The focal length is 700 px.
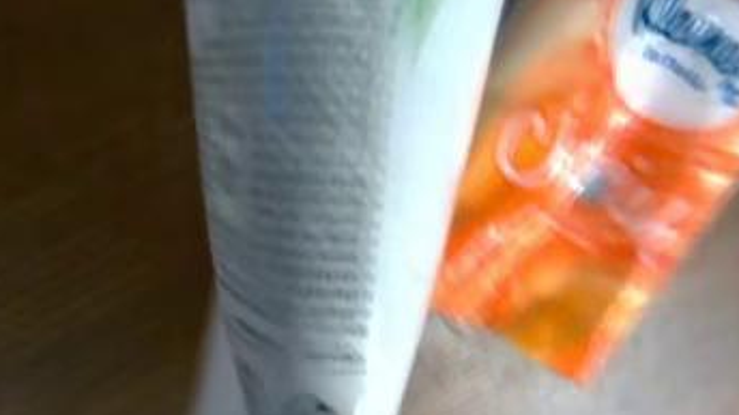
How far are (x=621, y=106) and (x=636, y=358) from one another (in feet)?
0.292

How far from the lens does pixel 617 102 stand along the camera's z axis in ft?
0.410

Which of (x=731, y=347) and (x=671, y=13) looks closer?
(x=671, y=13)

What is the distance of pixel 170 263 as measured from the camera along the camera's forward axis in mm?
134

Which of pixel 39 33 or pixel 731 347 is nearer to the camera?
pixel 39 33

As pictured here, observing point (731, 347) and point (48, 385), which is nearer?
point (48, 385)

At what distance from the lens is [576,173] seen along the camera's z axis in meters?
0.127

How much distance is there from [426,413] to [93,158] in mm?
98

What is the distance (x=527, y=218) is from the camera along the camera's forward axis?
0.424 ft

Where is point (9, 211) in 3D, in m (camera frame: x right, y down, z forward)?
(-0.065, 0.001, 0.120)

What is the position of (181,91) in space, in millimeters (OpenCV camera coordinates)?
(-34, -21, 124)

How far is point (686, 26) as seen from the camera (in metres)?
0.125

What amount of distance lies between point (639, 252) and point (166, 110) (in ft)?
0.292

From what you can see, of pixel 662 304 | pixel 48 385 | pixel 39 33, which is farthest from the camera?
pixel 662 304

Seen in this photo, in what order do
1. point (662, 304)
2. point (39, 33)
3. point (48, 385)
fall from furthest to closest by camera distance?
point (662, 304)
point (48, 385)
point (39, 33)

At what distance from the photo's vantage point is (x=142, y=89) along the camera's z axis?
0.121m

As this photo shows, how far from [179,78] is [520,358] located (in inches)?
4.16

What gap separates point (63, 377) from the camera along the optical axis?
5.24 inches

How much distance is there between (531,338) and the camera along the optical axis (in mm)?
135

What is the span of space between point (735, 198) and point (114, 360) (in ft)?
0.497

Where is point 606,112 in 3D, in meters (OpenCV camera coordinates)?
(0.040, -0.016, 0.125)

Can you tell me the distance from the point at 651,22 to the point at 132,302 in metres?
0.107

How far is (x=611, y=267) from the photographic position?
13.1 centimetres
